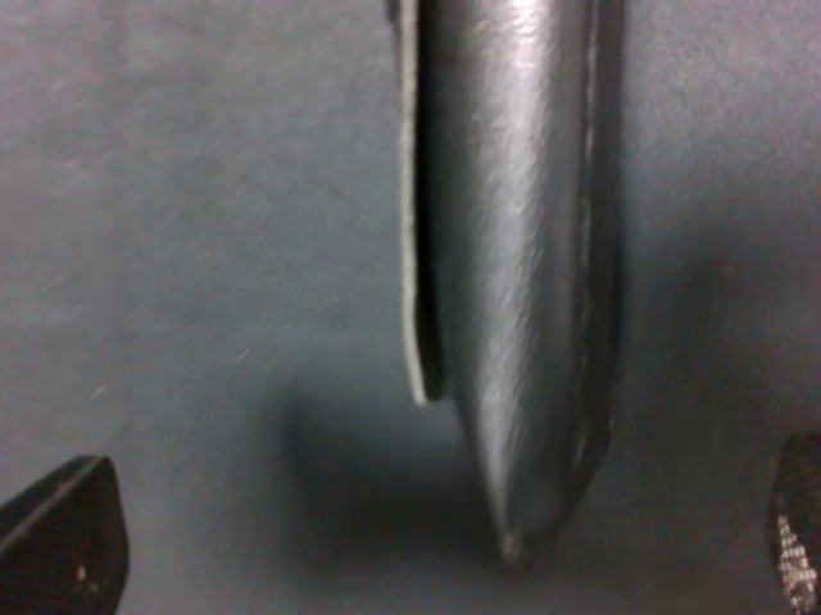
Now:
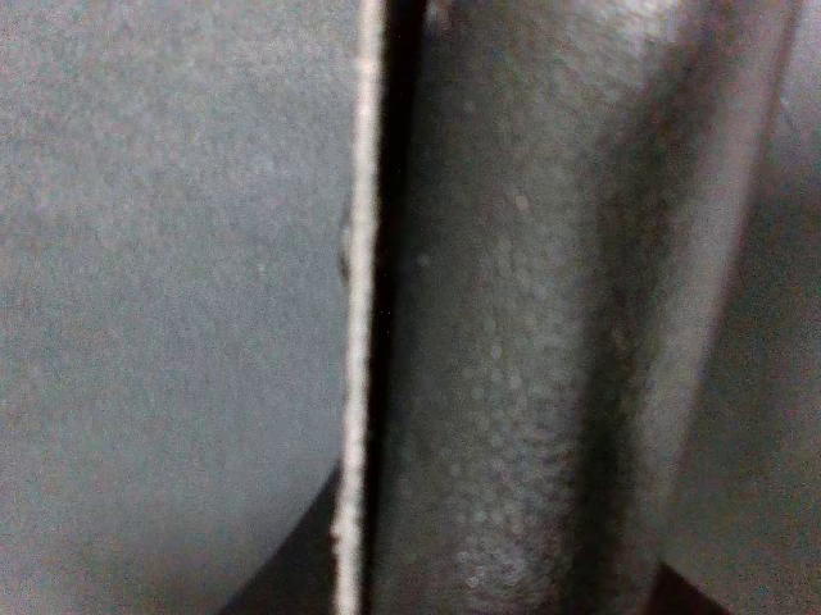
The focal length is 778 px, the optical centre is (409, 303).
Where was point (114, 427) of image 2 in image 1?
[246, 190]
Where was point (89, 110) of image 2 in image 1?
out of view
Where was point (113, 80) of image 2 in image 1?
out of view
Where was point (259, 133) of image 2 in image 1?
out of view
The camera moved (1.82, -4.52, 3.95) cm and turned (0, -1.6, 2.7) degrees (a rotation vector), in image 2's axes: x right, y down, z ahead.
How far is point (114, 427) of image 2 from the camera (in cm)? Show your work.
In image 1: (246, 190)
Lens distortion: small
Without the rotation = (246, 190) rotated by (0, 1.6, -2.7) degrees = (263, 198)
Shift in y = 198 - 427 = -229 px
Pixels from centre = 198 - 303 = -105 px
Depth = (focal length * move down - pixels from centre * move ahead) / shift = (778 * (-4.52) - (-105) * 3.95) / (-229) = (-3516.56 - (-414.75)) / (-229) = -3101.81 / (-229) = 13.5 cm
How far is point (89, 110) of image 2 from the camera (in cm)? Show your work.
In image 1: out of view, so can't triangulate
Depth by eye: about 12.2 cm
